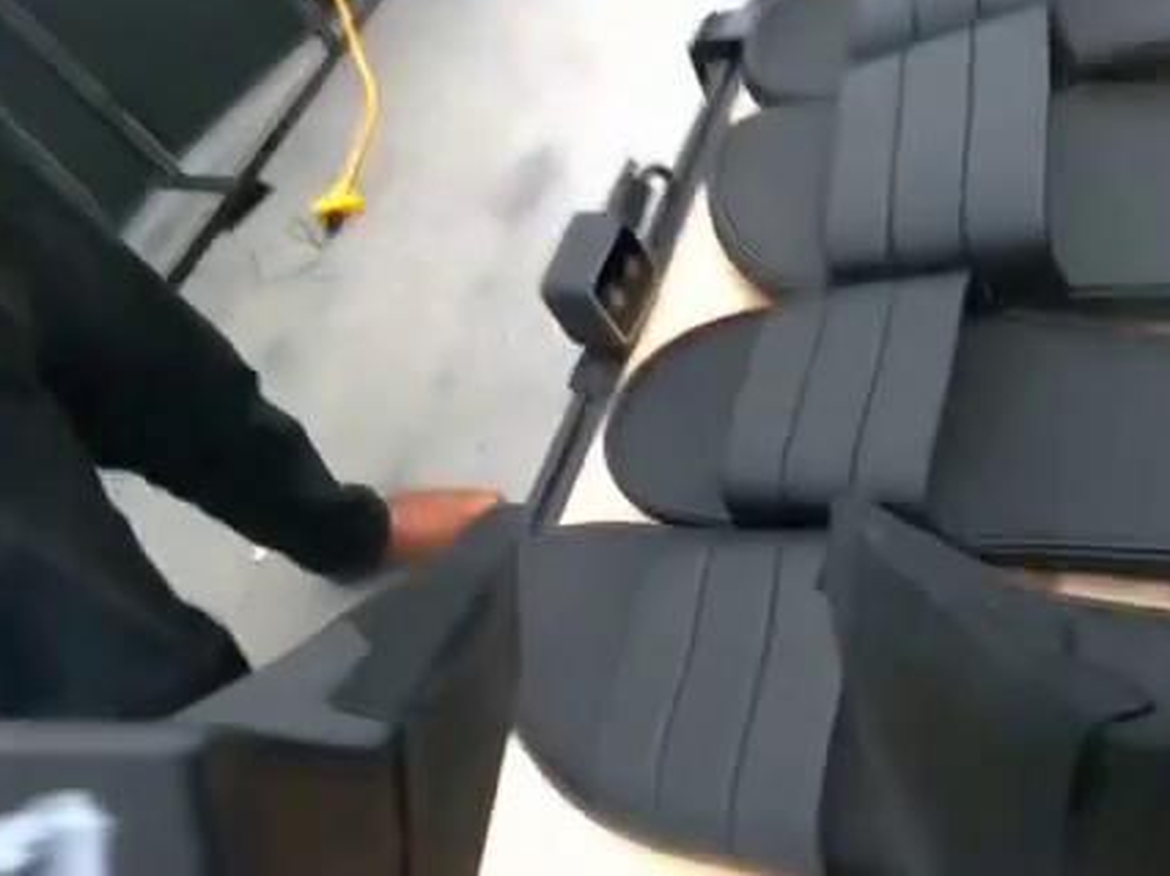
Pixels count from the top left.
Operator: I need the width of the ribbed strap seen at <943, 108>. (Unit: centimeters)
Robot: 7.7
Operator: When you look at this photo, can you tell me which of the two, the textured slide seen at <1088, 446> or the ribbed strap seen at <943, 108>, is positioned farther away from the camera that took it?
Robot: ribbed strap
